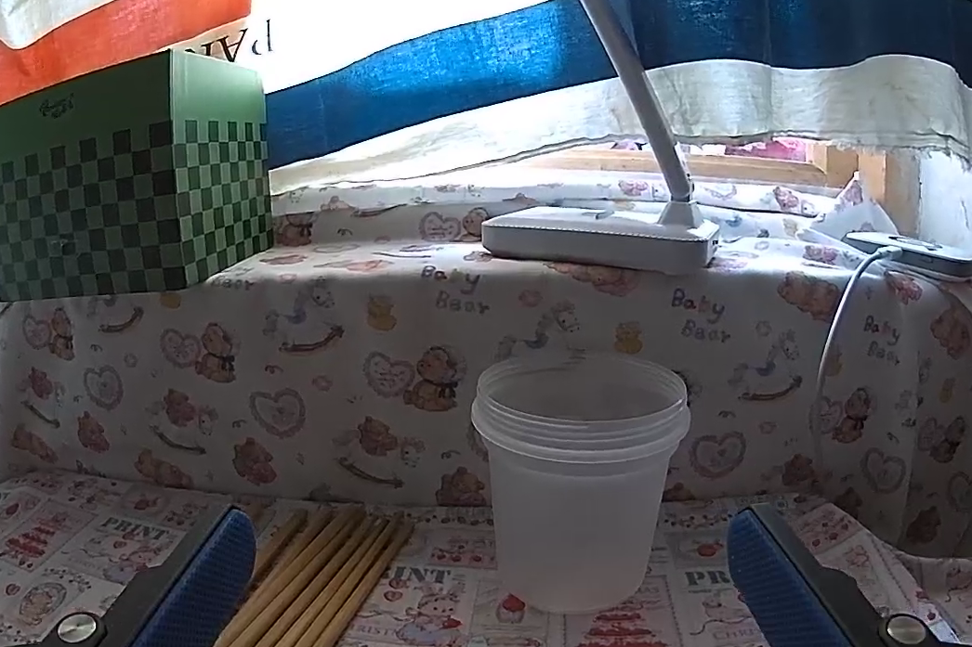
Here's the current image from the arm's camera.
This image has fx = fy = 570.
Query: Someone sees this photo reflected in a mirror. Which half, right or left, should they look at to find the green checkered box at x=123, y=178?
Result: right
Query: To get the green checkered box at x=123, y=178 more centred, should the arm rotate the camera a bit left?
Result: yes
